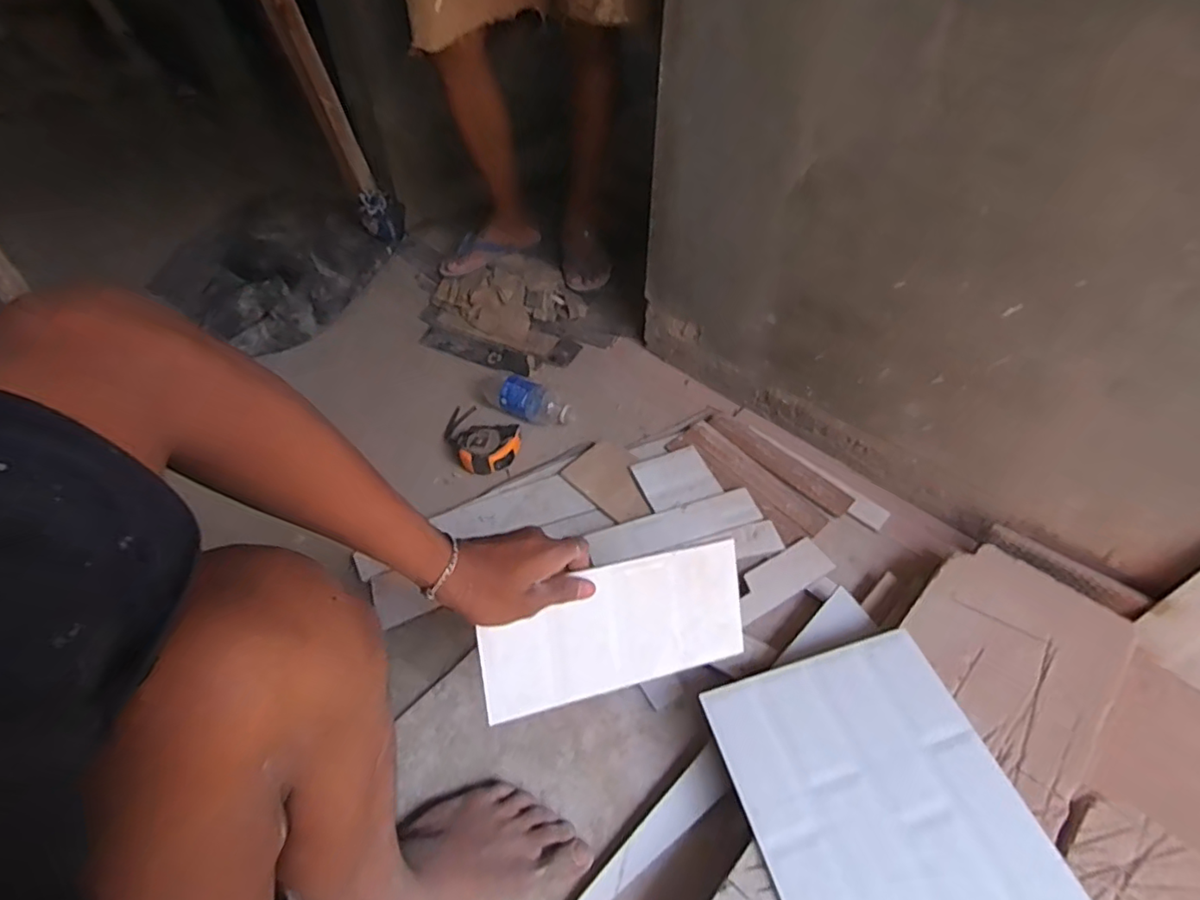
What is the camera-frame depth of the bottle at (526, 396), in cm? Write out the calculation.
Edges: (486, 382), (568, 422)
Actual size parallel to the image plane ≈ 15.1 cm
Size in pixels = √((568 − 486)² + (422 − 382)²) = 91 px
Focal length ≈ 590 px
Distance = focal length × actual size / size in pixels = 590 × 15.1 / 91 = 97.9 cm
